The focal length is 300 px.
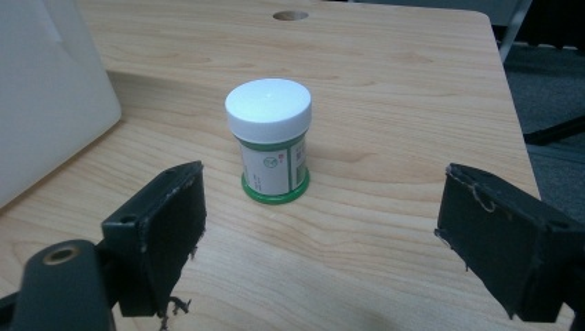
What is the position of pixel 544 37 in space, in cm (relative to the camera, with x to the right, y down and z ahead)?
(137.4, -69.7, 161.5)

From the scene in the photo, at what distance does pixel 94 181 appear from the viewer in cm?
17.9

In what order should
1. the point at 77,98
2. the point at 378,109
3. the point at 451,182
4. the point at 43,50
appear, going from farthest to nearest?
the point at 378,109, the point at 77,98, the point at 43,50, the point at 451,182

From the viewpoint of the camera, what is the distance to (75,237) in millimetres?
149

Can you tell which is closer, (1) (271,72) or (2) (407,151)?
(2) (407,151)

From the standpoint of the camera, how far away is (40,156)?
172 mm

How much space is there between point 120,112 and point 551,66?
6.655ft

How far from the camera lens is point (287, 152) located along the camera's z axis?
0.466ft

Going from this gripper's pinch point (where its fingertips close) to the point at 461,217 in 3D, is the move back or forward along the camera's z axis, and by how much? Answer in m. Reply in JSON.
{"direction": "back", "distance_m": 0.028}

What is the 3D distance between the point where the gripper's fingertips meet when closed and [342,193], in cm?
5.7

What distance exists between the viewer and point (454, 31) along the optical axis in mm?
345

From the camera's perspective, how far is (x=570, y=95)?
4.352ft

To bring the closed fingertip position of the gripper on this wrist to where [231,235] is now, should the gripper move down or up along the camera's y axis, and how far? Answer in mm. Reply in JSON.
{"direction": "down", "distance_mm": 26}

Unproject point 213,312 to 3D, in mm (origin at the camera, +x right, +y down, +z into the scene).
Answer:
(-32, 59, 120)

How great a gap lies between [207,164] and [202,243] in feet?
0.19

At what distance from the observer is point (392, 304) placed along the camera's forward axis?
121 mm

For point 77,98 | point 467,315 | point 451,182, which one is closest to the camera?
point 451,182

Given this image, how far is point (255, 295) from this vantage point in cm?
12.5

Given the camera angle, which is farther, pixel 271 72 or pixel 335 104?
pixel 271 72

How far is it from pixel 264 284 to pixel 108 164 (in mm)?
132

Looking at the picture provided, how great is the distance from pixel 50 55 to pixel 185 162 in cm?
9.2

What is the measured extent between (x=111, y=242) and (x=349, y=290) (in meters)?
0.10

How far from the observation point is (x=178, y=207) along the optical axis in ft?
0.25

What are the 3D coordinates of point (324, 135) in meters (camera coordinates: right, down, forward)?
(0.023, -0.021, 0.205)

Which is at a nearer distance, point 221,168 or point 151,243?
point 151,243

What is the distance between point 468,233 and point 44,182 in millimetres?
221

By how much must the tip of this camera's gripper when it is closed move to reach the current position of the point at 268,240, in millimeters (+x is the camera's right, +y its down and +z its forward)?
(-20, 28, 33)
